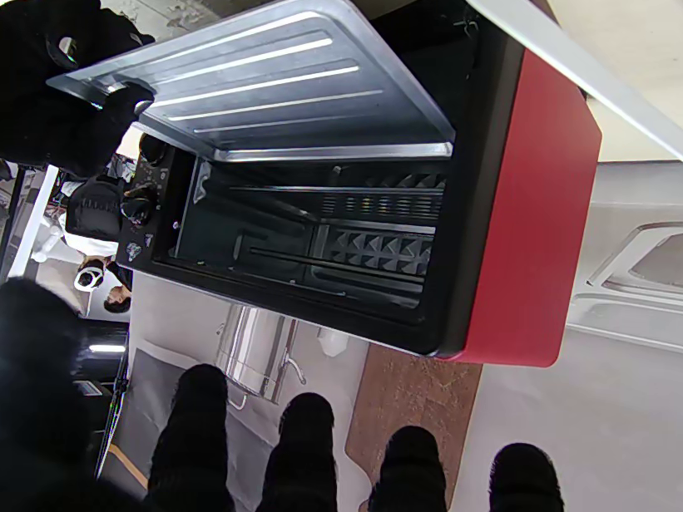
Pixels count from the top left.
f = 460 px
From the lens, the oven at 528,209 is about 23.7 cm away.
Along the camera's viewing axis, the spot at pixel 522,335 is 25.7 cm out.
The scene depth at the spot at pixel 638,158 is 41.4 cm.
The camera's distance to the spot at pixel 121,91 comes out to 27.8 cm.
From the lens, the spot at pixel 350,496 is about 56.2 cm away.
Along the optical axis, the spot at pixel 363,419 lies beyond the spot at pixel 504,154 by 36.3 cm.
